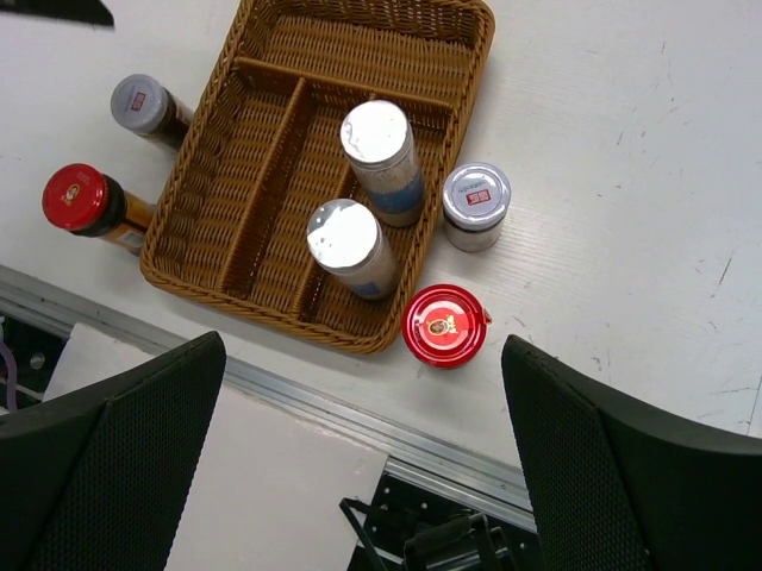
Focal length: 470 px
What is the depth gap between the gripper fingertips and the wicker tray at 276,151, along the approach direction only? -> 35.4cm
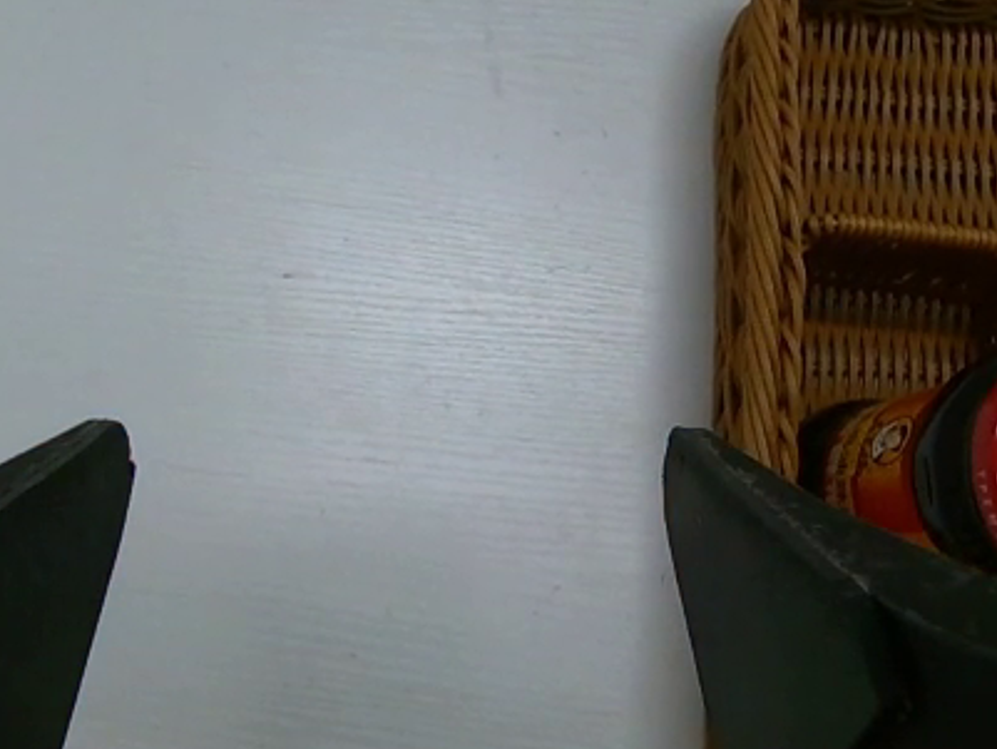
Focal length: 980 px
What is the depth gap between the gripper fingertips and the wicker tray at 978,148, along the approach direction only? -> 21.4cm
